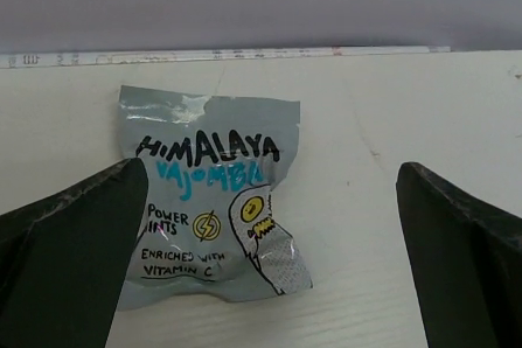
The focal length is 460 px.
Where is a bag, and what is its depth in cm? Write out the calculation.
Location: (215, 153)
Edges: (214, 295), (216, 96)
Apparent size = sqrt((216 - 214)^2 + (295 - 96)^2) = 199 px
Actual size ≈ 9.5 cm
Distance from the camera = focal length * actual size / apparent size = 460 * 9.5 / 199 = 22.0 cm
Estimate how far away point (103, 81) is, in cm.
23.7
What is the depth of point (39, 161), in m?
0.209
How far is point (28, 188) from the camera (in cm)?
20.2
